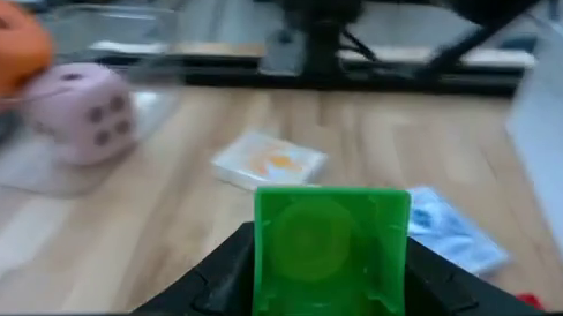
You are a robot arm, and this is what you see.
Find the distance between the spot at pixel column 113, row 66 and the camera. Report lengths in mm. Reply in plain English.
From the viewpoint of this photo, the spot at pixel column 113, row 66 is 553 mm away.
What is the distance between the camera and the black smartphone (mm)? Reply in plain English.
I can't see the black smartphone here.
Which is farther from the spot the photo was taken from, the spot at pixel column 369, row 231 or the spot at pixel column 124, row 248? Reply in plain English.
Of the spot at pixel column 369, row 231 and the spot at pixel column 124, row 248, the one with the larger depth is the spot at pixel column 124, row 248.
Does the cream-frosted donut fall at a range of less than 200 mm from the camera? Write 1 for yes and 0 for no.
I can't answer that: there isn't a cream-frosted donut in the photo.
